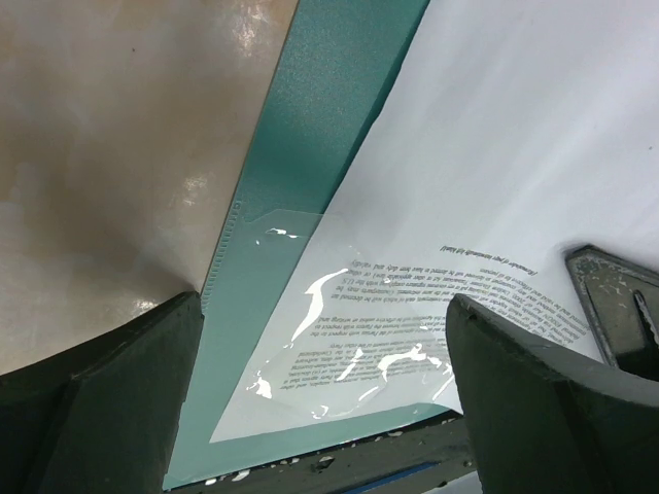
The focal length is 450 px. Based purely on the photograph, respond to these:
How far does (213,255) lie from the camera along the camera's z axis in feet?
0.47

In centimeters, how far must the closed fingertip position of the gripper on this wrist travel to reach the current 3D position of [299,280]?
2.3

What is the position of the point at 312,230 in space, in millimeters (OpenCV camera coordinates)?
(-6, -6, 158)

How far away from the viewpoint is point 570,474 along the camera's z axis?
7.4cm

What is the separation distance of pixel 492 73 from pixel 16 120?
5.61 inches

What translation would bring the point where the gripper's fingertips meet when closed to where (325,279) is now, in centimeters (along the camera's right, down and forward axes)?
(0.2, -0.6, 2.8)

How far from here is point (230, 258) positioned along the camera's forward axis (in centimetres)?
14.6

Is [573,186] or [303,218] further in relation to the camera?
[573,186]

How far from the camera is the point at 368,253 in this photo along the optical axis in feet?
0.59

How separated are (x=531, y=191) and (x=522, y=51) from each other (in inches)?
2.91

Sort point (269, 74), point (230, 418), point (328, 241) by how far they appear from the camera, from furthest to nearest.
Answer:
point (230, 418), point (328, 241), point (269, 74)

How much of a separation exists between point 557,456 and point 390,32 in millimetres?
112

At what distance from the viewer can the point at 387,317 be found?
0.715 feet

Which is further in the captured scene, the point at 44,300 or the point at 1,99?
the point at 44,300

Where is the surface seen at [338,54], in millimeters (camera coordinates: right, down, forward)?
(2, -53, 123)

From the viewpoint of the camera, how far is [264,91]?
0.387 ft

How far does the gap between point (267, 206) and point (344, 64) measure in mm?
48

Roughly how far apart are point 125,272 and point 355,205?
80mm

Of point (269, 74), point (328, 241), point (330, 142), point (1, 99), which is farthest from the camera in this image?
point (328, 241)

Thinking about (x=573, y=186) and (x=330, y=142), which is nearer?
(x=330, y=142)

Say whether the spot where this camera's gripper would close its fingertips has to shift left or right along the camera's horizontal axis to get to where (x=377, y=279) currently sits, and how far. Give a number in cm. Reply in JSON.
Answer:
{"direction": "right", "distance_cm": 2.4}

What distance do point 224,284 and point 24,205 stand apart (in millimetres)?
65

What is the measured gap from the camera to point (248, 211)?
139 mm

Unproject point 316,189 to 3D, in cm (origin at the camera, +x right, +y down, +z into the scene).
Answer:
(-0.4, -1.9, 14.8)

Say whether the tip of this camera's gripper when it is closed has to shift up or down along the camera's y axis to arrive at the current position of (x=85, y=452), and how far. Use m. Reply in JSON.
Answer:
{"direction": "down", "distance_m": 0.018}

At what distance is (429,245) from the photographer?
0.20 metres

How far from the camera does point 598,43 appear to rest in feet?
0.57
